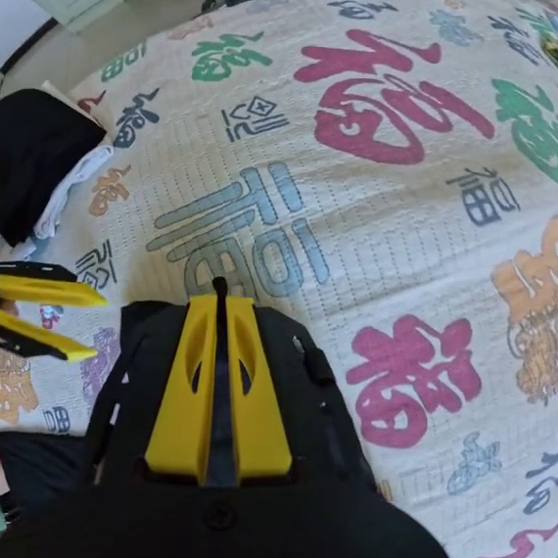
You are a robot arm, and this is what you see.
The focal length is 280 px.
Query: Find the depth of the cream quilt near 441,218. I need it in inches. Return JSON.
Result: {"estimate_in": 8.4}
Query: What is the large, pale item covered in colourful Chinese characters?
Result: A quilted bed cover
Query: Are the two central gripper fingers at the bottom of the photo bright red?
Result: No, the two central gripper fingers are yellow.
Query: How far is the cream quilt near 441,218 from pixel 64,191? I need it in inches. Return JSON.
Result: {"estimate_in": 15.6}
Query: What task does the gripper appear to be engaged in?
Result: Apparently folding or arranging clothes
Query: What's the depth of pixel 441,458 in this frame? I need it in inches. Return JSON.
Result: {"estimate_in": 7.7}
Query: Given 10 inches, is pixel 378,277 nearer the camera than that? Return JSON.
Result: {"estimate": true}
